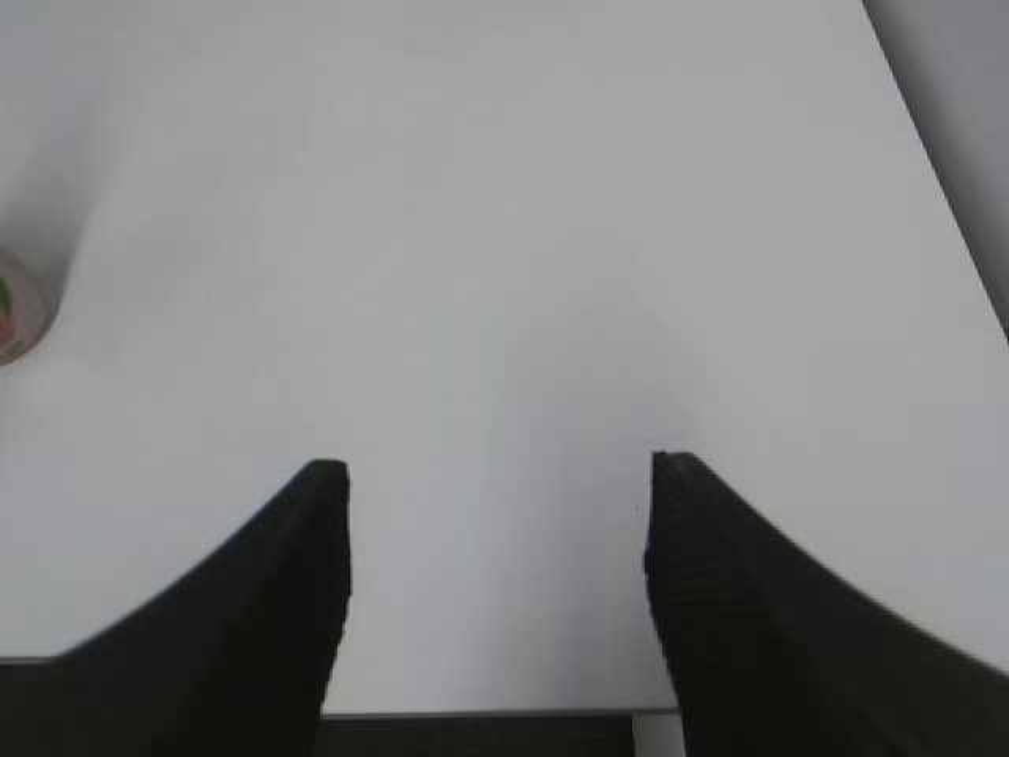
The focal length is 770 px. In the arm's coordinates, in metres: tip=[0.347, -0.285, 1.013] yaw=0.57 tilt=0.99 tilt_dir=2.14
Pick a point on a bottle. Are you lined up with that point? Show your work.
Bottle: pixel (26, 316)
Spot straight below the gripper: (494, 718)
Gap right in the picture ~ -0.246 m
Gap up in the picture ~ 0.200 m
Picture right, in the arm's axes = (cos(yaw), sin(yaw)) = (cos(0.57), sin(0.57)) = (0.842, 0.540)
Picture up, in the arm's axes = (-sin(yaw), cos(yaw)) = (-0.540, 0.842)
Move = gap right * picture right + gap up * picture up = -0.246 * (0.842, 0.540) + 0.200 * (-0.540, 0.842) = (-0.315, 0.036) m
Target = tip + move = (0.347, -0.285) + (-0.315, 0.036) = (0.032, -0.249) m
Length of the move = sqrt((-0.315)**2 + 0.036**2) = 0.317 m
Lined up (within 0.02 m)? 0.317 >= 0.02, so no
